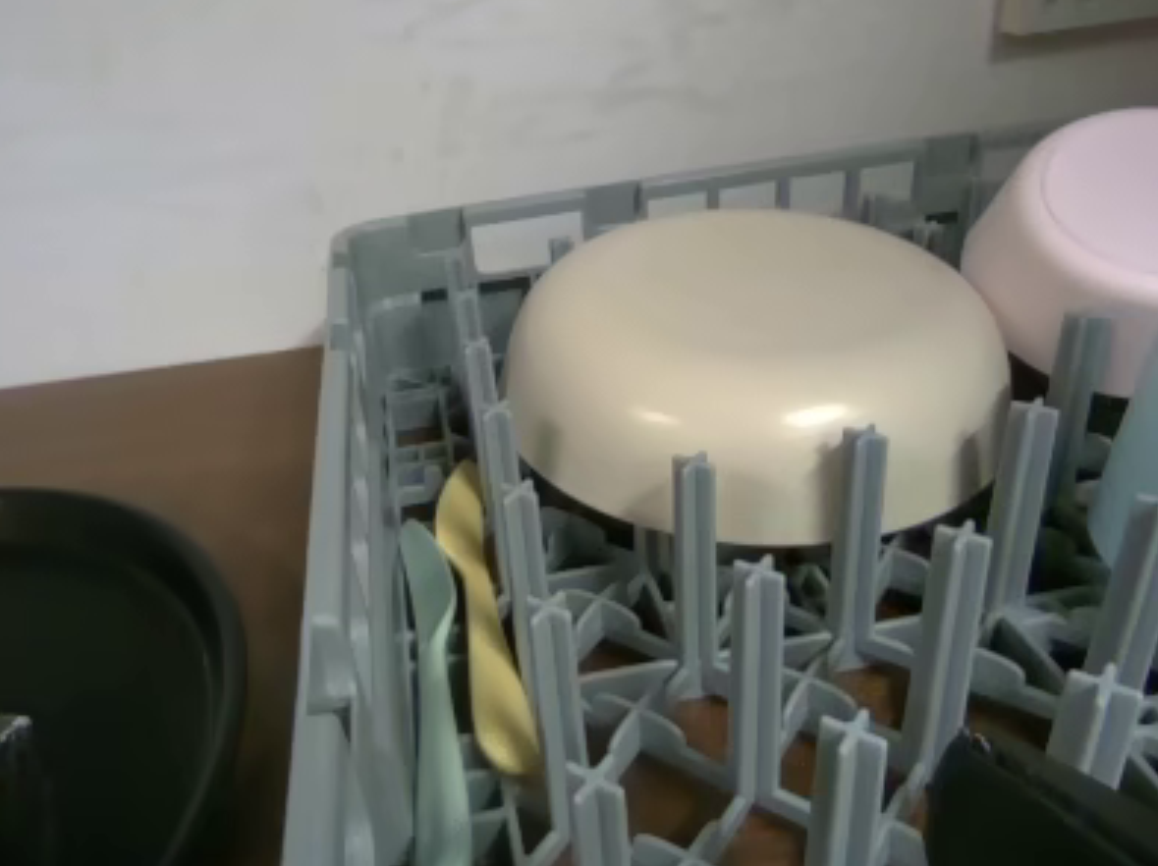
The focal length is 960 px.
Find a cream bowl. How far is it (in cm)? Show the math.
Position in the image: (729, 334)
Opposite edges: (508, 378), (1006, 378)
Size in the image = 1006 - 508 = 498 px
True size ≈ 17.8 cm
Depth = focal length * true size / size in the image = 960 * 17.8 / 498 = 34.3 cm
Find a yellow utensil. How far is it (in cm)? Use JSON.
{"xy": [502, 708], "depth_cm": 29.2}
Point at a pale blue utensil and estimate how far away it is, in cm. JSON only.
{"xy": [443, 817], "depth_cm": 26.0}
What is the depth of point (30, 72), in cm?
54.4
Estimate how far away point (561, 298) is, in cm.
37.7
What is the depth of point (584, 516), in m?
0.377
